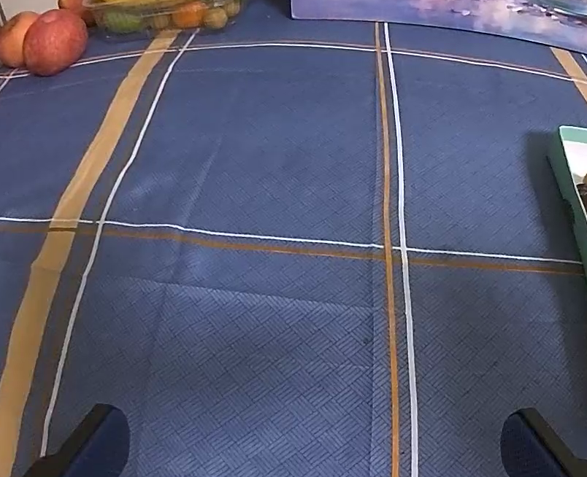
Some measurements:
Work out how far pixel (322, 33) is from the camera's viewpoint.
421 mm
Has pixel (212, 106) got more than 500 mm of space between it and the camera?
No
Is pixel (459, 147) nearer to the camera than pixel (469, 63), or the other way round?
Pixel (459, 147)
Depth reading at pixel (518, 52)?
402 mm
